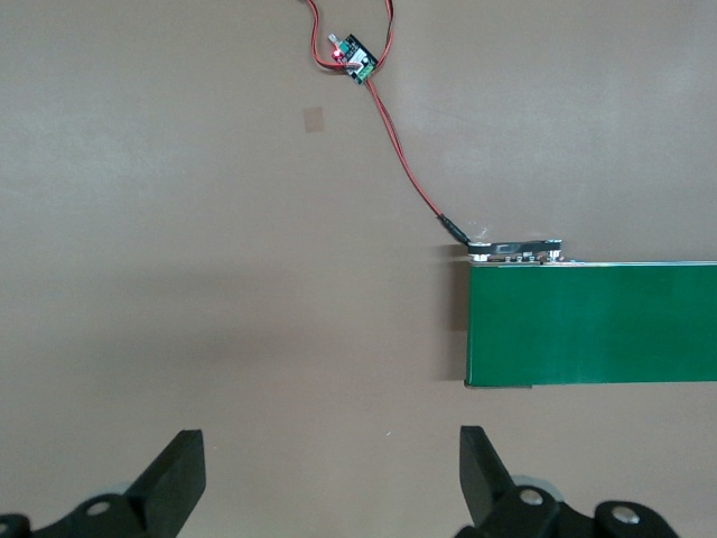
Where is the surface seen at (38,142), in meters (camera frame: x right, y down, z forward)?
(-0.406, -0.165, 0.540)

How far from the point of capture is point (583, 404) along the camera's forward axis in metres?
0.613

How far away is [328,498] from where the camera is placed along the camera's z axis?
635 mm

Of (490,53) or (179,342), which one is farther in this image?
(179,342)

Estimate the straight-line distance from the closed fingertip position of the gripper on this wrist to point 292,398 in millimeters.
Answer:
464

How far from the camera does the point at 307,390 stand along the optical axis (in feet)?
1.983

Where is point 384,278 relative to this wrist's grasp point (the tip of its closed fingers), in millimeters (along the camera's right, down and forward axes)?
(41, -56, 414)

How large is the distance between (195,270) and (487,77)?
0.446m

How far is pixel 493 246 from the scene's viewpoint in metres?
0.508

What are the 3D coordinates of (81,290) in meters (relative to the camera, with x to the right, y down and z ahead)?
(-0.375, 0.023, 0.575)

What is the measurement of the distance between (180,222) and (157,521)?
0.498 m

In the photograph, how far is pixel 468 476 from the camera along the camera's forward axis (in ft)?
0.454

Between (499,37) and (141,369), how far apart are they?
2.083 ft

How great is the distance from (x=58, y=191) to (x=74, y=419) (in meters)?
0.317

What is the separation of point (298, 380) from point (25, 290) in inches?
15.08

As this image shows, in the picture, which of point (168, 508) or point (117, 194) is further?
point (117, 194)

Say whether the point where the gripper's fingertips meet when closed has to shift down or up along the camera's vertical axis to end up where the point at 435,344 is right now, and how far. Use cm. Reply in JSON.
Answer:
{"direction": "down", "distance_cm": 3.5}

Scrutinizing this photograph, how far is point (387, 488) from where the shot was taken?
63.4 cm

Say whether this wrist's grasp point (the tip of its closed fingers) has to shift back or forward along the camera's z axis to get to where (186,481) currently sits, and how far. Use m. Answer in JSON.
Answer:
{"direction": "back", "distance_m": 0.029}

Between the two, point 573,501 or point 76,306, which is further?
point 573,501

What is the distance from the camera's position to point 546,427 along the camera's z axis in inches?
24.38

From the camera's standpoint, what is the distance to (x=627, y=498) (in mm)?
641

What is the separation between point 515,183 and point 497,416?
1.064 ft

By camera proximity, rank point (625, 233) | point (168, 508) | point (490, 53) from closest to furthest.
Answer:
point (168, 508) < point (490, 53) < point (625, 233)

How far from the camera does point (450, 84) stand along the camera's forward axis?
53.5cm

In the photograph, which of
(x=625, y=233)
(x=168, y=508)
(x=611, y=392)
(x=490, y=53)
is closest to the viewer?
(x=168, y=508)

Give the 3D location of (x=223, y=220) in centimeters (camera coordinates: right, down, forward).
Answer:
(-17.9, -7.0, 56.1)
